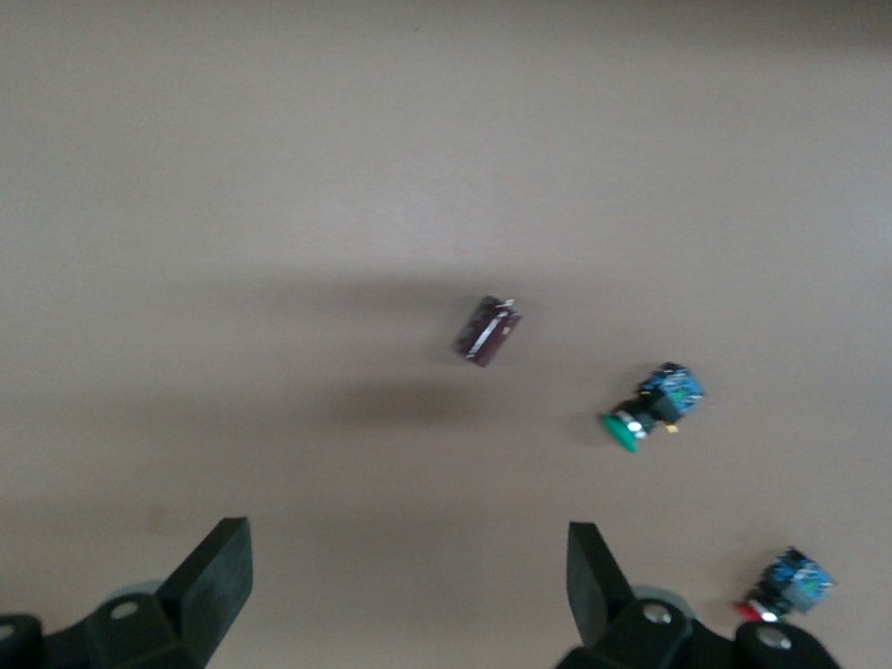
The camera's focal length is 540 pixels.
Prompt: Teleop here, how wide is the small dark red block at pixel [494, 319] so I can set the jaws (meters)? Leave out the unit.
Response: 0.031

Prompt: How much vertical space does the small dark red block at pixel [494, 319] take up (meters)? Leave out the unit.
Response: 0.025

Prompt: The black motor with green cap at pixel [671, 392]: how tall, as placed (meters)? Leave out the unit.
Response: 0.028

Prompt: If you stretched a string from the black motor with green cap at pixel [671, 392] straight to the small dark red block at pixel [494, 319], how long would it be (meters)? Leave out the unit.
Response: 0.156

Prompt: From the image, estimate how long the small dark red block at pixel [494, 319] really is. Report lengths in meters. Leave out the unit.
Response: 0.055

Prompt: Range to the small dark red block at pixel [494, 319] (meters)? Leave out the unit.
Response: 0.420

